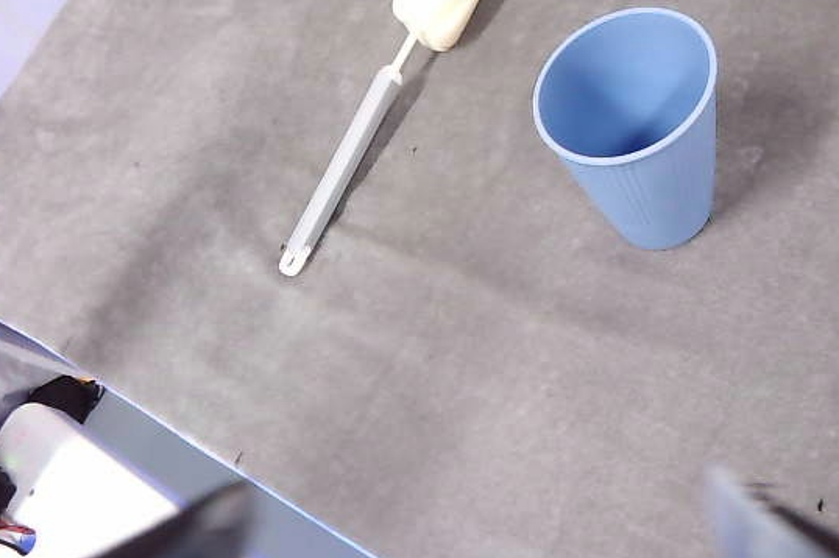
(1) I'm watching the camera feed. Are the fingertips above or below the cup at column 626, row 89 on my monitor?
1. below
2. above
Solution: 1
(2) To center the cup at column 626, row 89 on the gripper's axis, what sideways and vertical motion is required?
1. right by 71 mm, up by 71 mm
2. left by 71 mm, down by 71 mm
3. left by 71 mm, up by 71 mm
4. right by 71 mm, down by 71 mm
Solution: 1
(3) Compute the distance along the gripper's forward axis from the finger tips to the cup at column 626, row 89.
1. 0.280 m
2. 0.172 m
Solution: 1
